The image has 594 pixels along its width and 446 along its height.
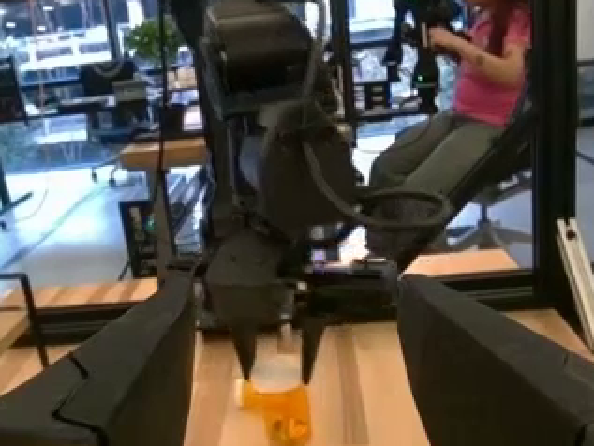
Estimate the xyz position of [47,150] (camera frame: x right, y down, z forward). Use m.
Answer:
(-1.833, -0.529, 4.279)

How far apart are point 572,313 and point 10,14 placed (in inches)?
178.73

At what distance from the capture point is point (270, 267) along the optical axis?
40.6 centimetres

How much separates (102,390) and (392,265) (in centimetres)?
40.9

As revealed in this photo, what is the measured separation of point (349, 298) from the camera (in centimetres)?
44.6

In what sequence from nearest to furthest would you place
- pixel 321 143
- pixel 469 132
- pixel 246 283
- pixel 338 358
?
pixel 321 143 → pixel 246 283 → pixel 338 358 → pixel 469 132

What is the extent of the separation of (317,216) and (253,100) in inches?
3.88

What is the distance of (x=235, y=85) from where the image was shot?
40.9 centimetres

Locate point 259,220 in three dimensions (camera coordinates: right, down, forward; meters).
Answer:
(-0.028, -0.002, 0.433)

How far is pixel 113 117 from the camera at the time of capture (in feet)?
13.92

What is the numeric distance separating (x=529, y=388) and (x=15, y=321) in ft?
1.62

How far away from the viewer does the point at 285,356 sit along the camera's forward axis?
0.49 meters

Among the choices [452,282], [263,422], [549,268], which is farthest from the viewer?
[452,282]

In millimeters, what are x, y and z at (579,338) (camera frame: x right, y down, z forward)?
(297, 121, 677)

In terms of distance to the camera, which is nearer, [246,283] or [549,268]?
[246,283]

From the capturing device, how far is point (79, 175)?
4346mm

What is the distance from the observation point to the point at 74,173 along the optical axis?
434.4 cm

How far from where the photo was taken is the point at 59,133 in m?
4.25

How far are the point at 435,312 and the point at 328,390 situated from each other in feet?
1.80

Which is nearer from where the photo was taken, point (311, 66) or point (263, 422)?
point (311, 66)

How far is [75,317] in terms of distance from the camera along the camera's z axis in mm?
787

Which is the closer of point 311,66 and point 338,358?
point 311,66

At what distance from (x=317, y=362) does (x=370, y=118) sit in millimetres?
1841
